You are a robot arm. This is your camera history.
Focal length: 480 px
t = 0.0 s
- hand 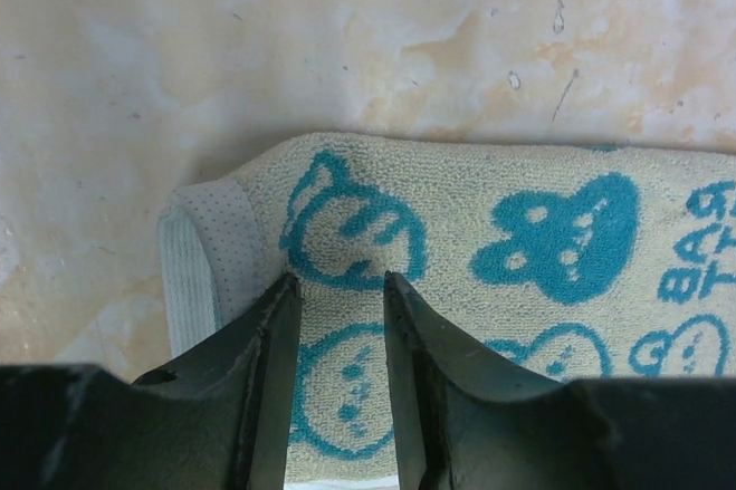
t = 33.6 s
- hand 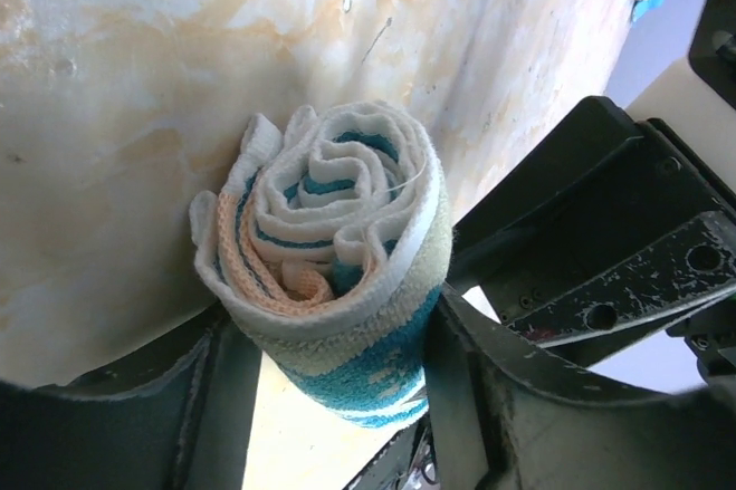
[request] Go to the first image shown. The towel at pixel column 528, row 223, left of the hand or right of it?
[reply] right
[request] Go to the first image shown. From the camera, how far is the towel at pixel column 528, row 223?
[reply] approximately 6.6 inches
